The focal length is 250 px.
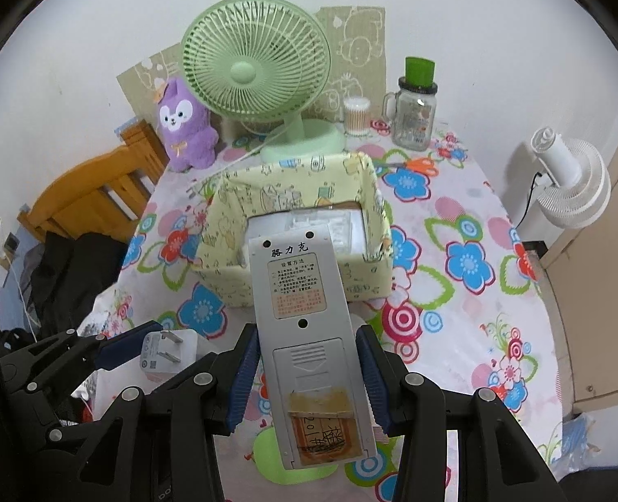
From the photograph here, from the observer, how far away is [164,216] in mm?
444

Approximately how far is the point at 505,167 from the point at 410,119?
50.4 cm

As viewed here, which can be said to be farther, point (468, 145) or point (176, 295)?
point (468, 145)

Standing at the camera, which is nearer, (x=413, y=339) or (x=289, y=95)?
(x=413, y=339)

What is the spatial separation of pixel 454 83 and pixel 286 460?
2.292ft

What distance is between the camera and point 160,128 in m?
0.51

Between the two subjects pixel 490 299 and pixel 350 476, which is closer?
pixel 350 476

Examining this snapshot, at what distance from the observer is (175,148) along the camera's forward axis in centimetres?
46.1

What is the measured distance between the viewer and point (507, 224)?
326mm

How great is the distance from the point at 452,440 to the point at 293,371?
240 millimetres

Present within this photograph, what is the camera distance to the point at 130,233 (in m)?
0.78

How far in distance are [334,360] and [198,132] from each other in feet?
1.71

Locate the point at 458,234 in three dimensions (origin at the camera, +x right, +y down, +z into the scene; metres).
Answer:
(0.223, -0.028, 0.328)

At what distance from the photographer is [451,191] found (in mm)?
377

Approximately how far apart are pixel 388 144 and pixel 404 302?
33.7 centimetres

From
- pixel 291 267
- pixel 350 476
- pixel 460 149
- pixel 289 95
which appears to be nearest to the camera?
pixel 291 267

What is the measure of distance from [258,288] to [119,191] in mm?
779

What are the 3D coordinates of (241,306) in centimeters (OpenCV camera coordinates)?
(-8.6, 6.9, 30.7)

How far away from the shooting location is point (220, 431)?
2.34 inches

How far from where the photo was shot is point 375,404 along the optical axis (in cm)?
7.7

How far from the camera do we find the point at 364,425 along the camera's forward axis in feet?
0.29

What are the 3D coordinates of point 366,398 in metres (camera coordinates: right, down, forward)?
(0.026, 0.064, 0.095)

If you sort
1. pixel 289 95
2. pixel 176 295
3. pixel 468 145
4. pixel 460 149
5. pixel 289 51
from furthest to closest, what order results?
pixel 468 145, pixel 460 149, pixel 176 295, pixel 289 95, pixel 289 51
